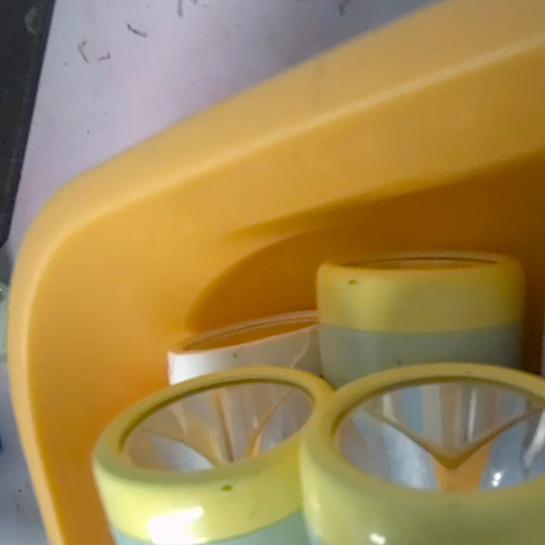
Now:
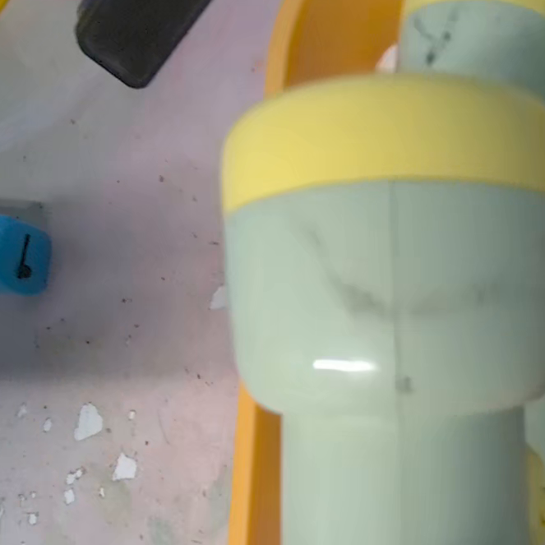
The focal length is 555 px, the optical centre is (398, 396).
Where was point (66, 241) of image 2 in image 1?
[2, 405]
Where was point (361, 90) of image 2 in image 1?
moved
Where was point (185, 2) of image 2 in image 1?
out of view
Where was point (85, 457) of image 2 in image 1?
out of view
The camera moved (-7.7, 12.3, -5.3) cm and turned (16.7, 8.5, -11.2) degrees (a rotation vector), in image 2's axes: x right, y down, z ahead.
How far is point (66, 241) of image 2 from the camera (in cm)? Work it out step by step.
In image 1: (2, 405)
Lens distortion: small, but non-square pixels can throw off triangulation
Estimated depth ≈ 31.7 cm
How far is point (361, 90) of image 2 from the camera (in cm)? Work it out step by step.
In image 1: it moved, so can't triangulate
Estimated depth ≈ 6.2 cm
